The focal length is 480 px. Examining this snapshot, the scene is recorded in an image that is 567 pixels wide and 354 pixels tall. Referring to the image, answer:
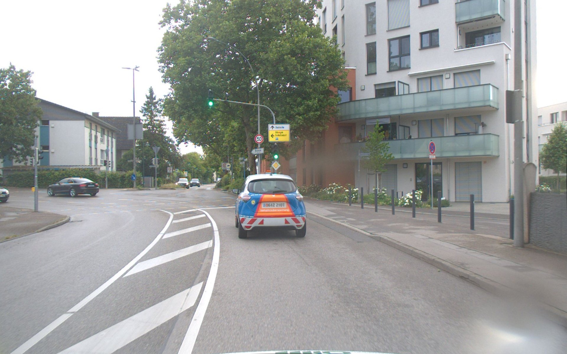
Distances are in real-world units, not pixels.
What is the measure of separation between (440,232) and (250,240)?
4.57m

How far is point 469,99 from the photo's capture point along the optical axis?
97.5 ft

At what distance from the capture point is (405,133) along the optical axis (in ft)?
109

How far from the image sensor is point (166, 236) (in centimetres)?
1274

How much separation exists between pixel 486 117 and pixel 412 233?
2230 centimetres

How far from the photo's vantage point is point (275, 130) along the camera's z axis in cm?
2812

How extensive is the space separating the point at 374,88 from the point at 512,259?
2918 centimetres

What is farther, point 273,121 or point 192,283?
point 273,121

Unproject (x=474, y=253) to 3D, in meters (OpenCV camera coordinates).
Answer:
(3.32, 1.35, 8.52)

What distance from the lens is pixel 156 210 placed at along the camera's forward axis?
2325 cm

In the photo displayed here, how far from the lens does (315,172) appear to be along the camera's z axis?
40.4m

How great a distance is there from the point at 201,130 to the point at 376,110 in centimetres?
3039

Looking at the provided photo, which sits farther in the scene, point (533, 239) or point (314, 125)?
point (314, 125)

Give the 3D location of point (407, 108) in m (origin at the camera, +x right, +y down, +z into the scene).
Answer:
(8.01, -4.22, 32.14)

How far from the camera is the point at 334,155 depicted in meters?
36.6

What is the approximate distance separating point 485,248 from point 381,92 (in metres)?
29.6

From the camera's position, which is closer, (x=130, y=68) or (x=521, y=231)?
(x=521, y=231)

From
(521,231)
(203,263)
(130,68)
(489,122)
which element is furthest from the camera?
(130,68)

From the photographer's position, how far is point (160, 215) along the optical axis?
20.4 meters

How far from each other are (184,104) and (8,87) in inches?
1220

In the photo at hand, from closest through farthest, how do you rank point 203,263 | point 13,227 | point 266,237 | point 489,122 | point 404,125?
point 203,263
point 266,237
point 13,227
point 489,122
point 404,125

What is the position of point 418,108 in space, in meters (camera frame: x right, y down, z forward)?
(8.64, -4.18, 31.69)

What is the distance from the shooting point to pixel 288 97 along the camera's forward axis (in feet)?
113
